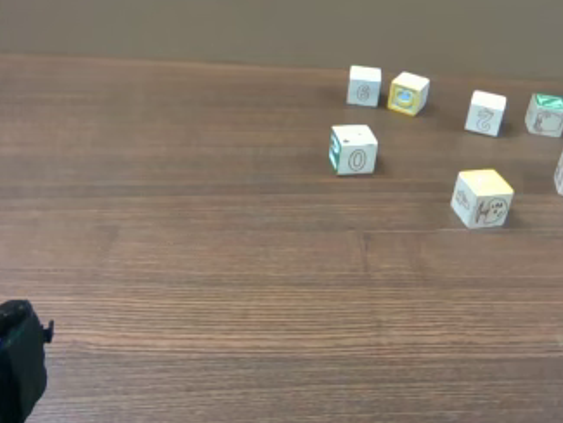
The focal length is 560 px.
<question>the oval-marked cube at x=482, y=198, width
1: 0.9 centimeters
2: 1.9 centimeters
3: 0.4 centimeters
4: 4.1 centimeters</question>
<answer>4</answer>
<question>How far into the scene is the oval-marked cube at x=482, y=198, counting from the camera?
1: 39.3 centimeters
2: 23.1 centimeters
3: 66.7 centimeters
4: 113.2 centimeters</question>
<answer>1</answer>
